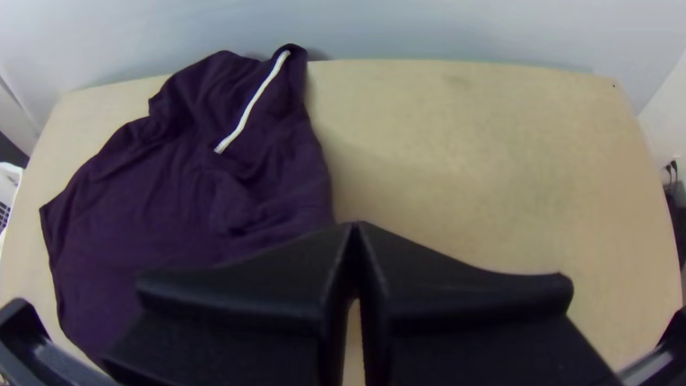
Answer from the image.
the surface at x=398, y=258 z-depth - 0.064 meters
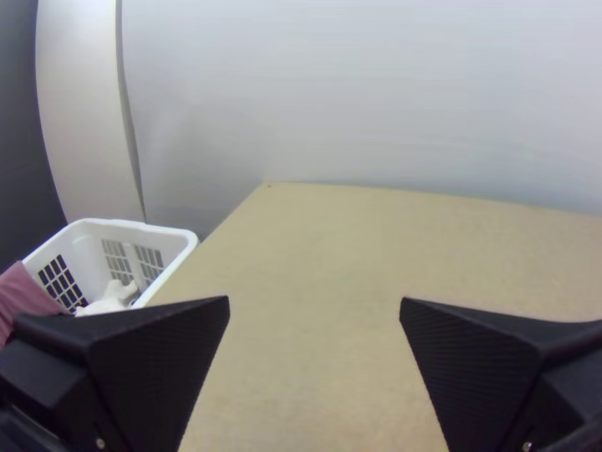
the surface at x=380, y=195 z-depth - 0.539 meters
